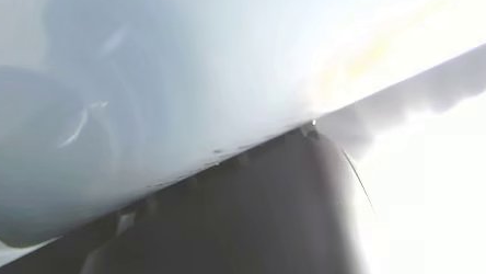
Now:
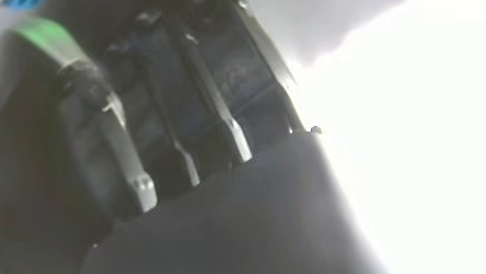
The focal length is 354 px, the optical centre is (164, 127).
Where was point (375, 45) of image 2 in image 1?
out of view
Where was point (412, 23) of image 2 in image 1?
out of view
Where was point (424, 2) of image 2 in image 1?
out of view
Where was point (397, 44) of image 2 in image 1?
out of view
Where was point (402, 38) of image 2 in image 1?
out of view
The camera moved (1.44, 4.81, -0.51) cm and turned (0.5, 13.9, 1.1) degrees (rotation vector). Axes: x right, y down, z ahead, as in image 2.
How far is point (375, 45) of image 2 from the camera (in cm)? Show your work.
In image 1: out of view, so can't triangulate
Estimated depth ≈ 38.9 cm
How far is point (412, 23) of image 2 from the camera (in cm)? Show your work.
In image 1: out of view, so can't triangulate
Estimated depth ≈ 36.4 cm
